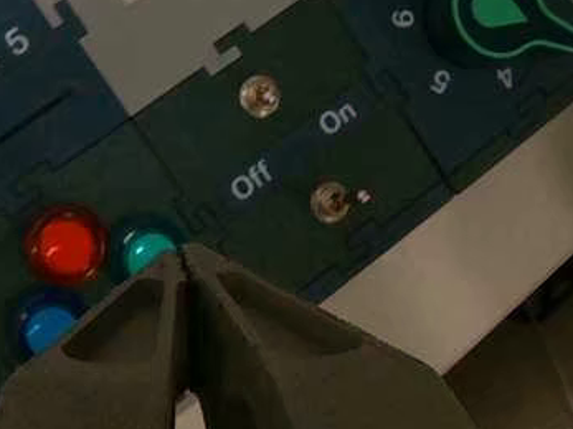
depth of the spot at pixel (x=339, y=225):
0.320 meters
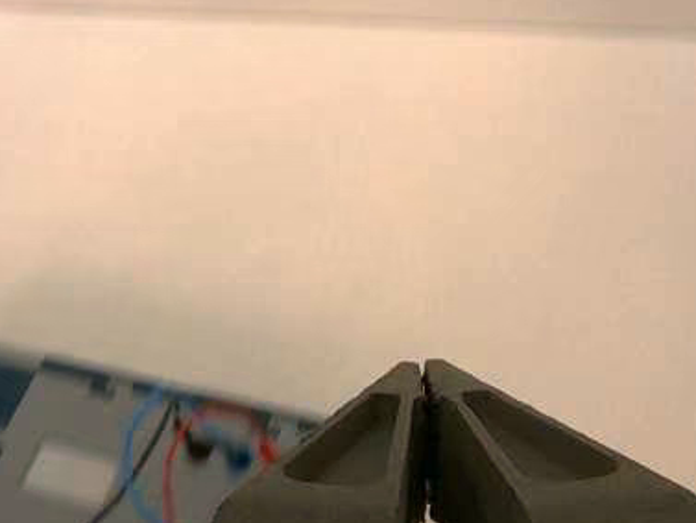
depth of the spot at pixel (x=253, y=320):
0.552 meters
